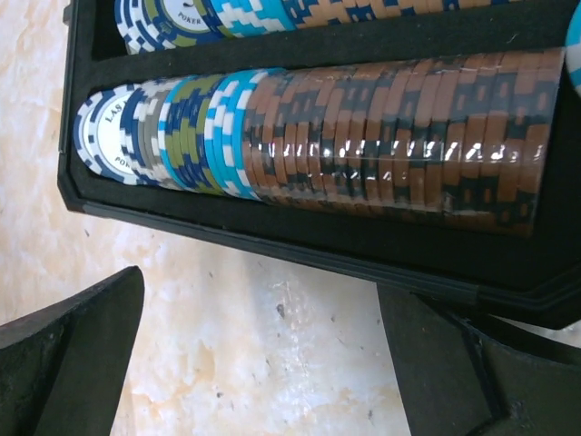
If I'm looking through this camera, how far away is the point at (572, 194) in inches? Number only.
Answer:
3.1
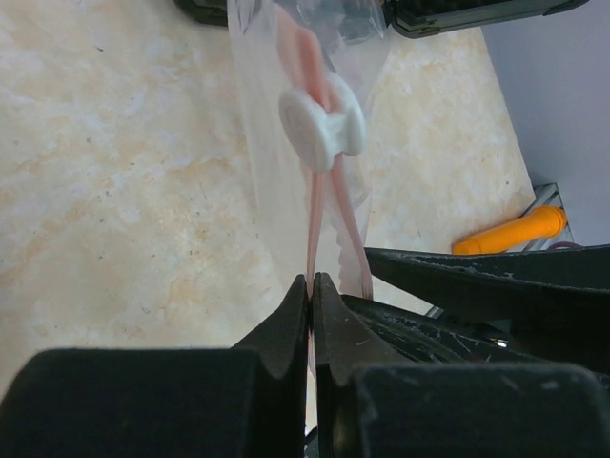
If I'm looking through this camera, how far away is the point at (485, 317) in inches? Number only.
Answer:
6.1
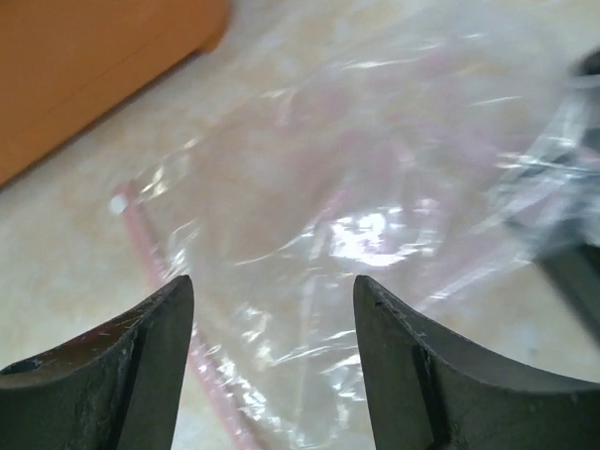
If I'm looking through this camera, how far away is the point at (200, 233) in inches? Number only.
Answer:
13.4
